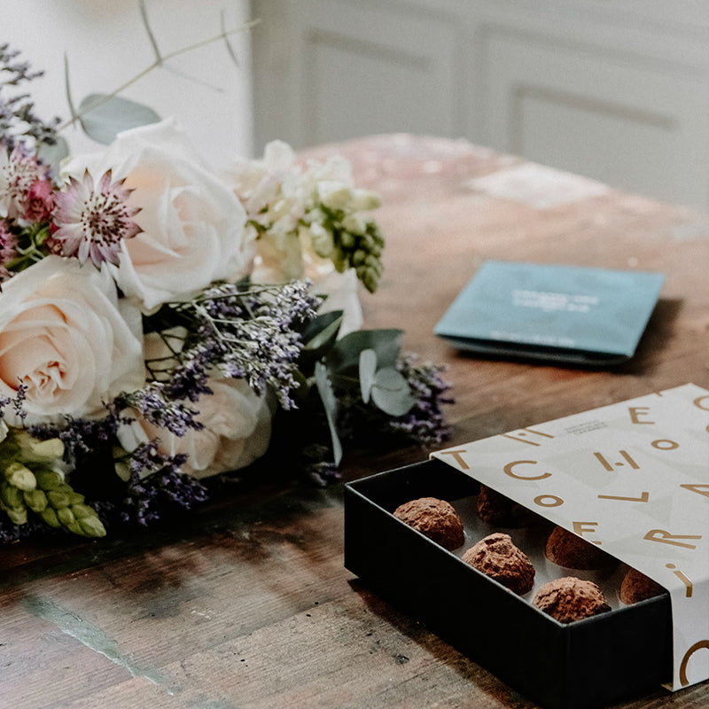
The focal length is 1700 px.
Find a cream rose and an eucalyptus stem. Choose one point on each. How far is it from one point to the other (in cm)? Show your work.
Cream rose: pixel (173, 217), depth ≈ 71.0 cm
Eucalyptus stem: pixel (149, 69), depth ≈ 77.2 cm
Gap across the image ≈ 7.5 cm
Depth gap = 77.2 − 71.0 = 6.2 cm
Distance = √(gap across the image² + depth gap²) = √(7.5² + 6.2²) = 9.7 cm
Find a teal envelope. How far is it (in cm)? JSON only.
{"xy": [553, 312], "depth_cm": 93.1}
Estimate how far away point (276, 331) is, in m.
0.716
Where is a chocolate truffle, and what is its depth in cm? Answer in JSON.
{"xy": [571, 599], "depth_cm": 60.2}
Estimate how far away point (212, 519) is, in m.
0.732
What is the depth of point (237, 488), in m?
0.758
